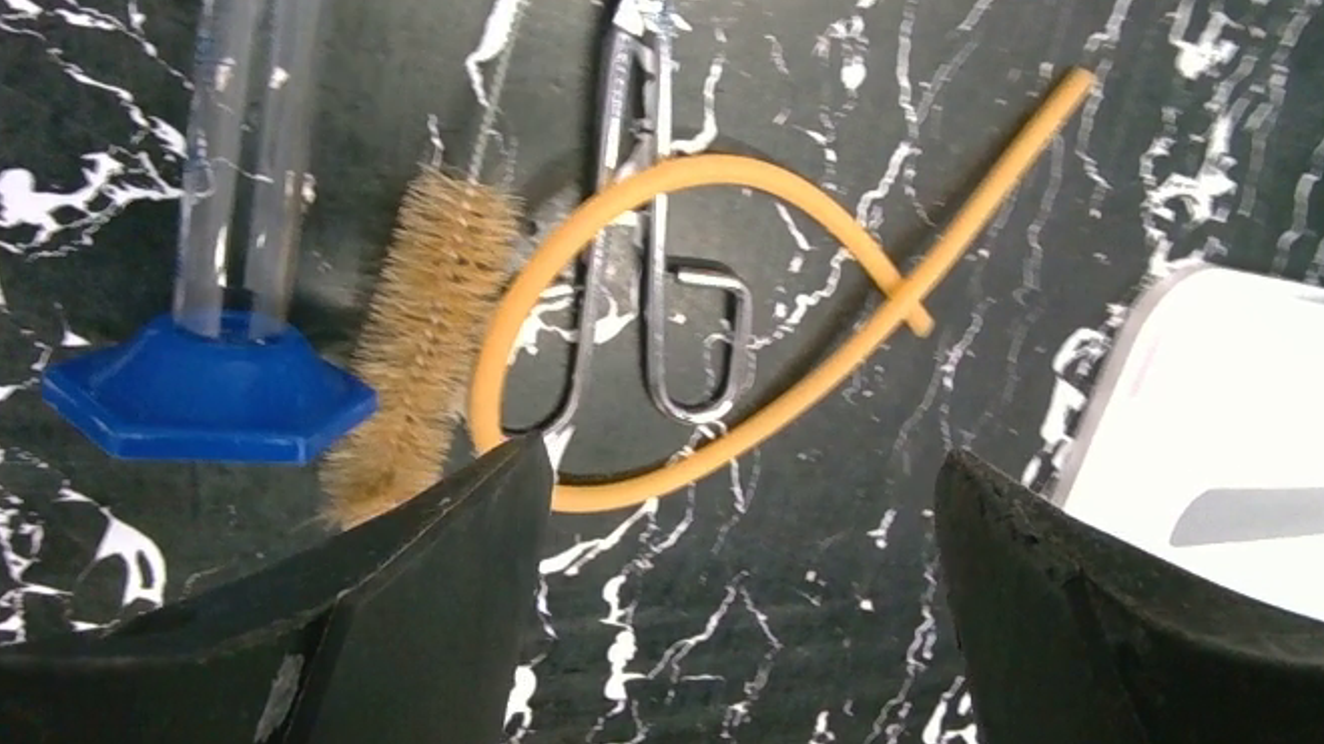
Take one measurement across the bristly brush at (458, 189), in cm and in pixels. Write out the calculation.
Real size ≈ 2.3 cm
Edges: (415, 176), (518, 209)
Apparent size = √((518 − 415)² + (209 − 176)²) = 108 px
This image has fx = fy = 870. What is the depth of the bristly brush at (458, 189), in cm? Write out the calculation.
Distance from the camera = focal length × real size / apparent size = 870 × 2.3 / 108 = 18.5 cm
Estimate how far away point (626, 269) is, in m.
0.230
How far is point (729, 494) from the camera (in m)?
0.277
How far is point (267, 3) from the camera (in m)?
0.170
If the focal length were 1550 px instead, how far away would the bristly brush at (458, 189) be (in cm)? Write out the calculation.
Distance from the camera = focal length × real size / apparent size = 1550 × 2.3 / 108 = 33.0 cm
